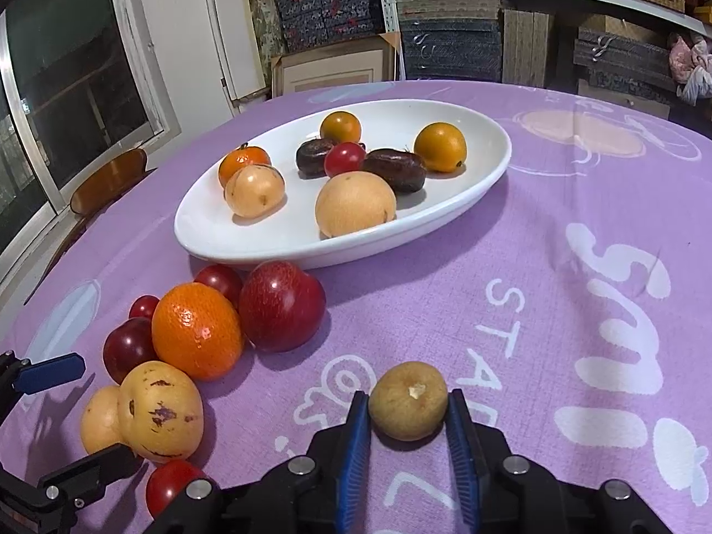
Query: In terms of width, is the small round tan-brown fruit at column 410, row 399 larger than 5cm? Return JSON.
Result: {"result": false}
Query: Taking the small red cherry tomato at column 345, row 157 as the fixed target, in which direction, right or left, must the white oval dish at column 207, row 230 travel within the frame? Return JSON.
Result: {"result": "right"}
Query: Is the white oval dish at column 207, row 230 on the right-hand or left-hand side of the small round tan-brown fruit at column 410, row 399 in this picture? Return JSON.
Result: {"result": "left"}
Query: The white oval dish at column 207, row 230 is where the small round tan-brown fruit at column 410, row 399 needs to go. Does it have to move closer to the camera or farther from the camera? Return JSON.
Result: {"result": "farther"}
